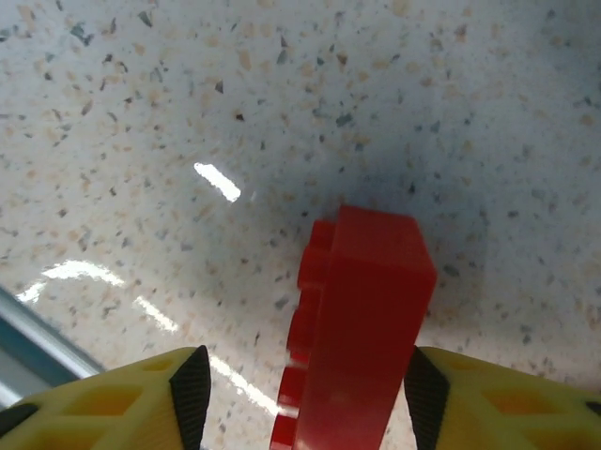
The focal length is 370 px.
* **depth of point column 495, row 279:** 94 mm
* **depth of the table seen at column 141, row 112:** 94 mm
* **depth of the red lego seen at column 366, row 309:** 67 mm
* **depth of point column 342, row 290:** 67 mm
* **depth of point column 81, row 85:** 94 mm
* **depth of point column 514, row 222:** 88 mm
